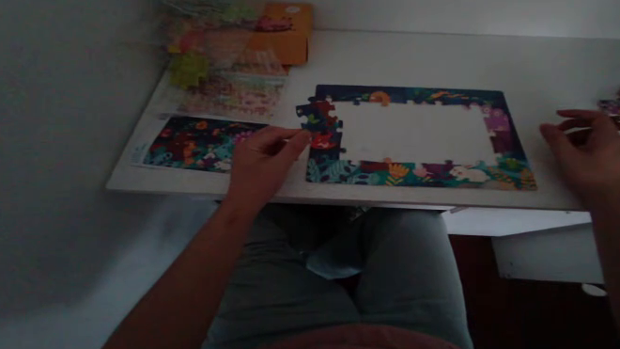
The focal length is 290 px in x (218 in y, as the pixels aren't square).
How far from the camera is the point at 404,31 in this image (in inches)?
20.63

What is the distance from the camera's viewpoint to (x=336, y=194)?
1.258 ft

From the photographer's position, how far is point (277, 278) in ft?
1.625

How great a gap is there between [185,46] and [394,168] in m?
0.413

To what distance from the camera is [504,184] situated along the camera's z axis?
1.254 feet

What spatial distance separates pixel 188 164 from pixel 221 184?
0.062 m

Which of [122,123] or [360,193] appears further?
[122,123]

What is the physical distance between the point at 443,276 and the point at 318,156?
331 mm

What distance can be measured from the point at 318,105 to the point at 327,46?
0.306 metres

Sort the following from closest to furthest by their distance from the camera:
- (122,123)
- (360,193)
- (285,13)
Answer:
(360,193), (122,123), (285,13)

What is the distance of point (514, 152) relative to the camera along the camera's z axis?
408mm

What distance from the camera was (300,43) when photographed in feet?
1.544

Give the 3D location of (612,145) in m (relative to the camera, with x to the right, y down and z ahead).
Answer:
(0.373, -0.047, 0.339)

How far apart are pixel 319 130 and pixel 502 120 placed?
302 millimetres

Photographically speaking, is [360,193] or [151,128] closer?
[360,193]

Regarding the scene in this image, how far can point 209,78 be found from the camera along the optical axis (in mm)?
470

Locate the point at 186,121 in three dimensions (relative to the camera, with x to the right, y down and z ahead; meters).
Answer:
(-0.188, -0.107, 0.446)

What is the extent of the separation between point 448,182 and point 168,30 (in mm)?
526

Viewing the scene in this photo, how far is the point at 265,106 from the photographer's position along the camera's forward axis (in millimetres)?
451

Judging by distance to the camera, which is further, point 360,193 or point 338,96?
point 338,96

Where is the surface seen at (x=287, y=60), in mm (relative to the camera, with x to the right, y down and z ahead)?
(-37, -255, 482)

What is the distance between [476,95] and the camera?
17.86 inches

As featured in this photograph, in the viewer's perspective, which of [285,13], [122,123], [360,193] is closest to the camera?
[360,193]
